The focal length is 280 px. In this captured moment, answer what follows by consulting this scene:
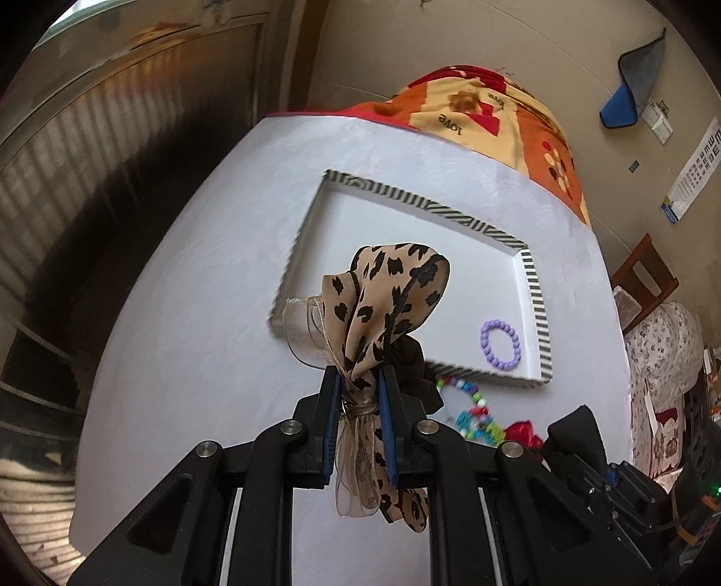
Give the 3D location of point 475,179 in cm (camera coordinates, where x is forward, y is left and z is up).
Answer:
(40.9, -19.4, 20.9)

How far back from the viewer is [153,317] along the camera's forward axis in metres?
0.22

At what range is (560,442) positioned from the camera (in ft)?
0.47

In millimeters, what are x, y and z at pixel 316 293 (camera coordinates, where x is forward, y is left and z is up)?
(282, 45, 10)

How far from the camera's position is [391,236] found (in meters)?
0.35

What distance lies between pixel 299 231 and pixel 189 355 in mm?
164

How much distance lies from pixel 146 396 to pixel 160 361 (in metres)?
0.04

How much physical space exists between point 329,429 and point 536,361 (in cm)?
33.3

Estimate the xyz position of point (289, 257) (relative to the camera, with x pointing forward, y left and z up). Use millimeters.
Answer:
(252, 67, 42)

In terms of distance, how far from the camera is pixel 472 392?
270 mm

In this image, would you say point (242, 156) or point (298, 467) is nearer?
point (298, 467)

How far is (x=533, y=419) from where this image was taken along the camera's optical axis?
280mm

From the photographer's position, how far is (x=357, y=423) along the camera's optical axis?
113 mm

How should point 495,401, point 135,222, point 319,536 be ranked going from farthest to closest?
point 135,222 → point 495,401 → point 319,536

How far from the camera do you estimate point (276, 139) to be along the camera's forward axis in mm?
377

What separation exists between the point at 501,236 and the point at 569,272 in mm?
215

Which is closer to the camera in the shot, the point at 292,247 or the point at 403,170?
the point at 292,247

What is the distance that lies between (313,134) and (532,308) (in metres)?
0.43

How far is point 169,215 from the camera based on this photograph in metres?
0.39

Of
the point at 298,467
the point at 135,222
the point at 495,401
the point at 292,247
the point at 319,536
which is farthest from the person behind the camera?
the point at 135,222

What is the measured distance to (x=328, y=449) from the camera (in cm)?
7.0

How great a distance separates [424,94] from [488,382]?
0.58 metres

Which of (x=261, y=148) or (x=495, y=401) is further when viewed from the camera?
(x=261, y=148)
